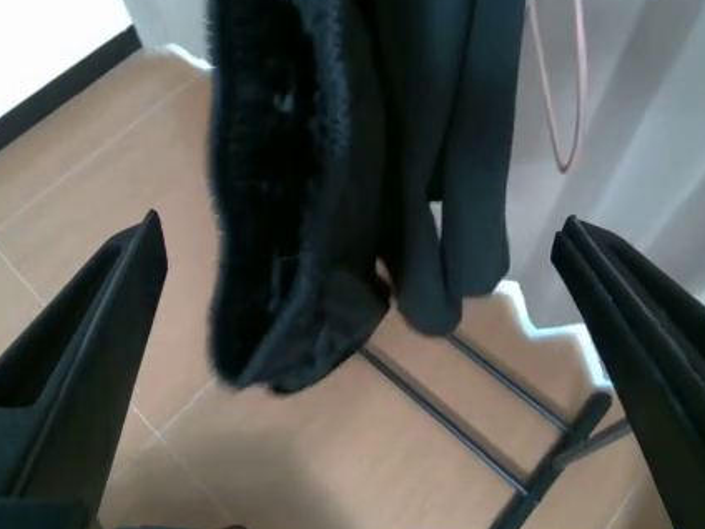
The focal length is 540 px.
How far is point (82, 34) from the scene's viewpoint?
1.635 metres

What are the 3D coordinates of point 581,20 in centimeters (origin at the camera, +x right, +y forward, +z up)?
(28.5, 68.9, 30.5)

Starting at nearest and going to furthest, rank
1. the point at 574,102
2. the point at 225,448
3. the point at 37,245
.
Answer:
the point at 574,102
the point at 225,448
the point at 37,245

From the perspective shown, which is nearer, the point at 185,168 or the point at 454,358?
the point at 454,358

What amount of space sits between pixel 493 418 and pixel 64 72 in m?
1.613

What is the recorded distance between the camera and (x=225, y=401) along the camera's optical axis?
1264 millimetres

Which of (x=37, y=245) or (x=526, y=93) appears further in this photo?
(x=37, y=245)

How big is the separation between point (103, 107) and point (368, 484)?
4.628 ft

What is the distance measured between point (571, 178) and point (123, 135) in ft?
4.384

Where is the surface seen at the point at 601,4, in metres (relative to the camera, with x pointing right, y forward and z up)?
(0.300, 0.667, 0.315)

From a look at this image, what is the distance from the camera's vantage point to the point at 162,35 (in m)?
1.768

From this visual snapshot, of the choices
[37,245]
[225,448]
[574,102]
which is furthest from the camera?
[37,245]

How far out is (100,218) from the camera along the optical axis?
1.510m

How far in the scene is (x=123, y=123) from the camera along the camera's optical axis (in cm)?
168.4

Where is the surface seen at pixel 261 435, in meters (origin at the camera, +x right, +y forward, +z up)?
(-0.210, 1.229, -0.390)

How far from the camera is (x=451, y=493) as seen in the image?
1158 millimetres

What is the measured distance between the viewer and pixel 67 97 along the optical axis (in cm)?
170.8

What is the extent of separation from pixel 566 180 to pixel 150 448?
40.98 inches

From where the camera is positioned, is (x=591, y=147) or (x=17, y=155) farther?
(x=17, y=155)

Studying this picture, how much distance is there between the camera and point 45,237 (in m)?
1.482

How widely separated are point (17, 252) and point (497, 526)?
1399 mm

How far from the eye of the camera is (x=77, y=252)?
1457 mm

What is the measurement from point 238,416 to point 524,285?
28.78 inches
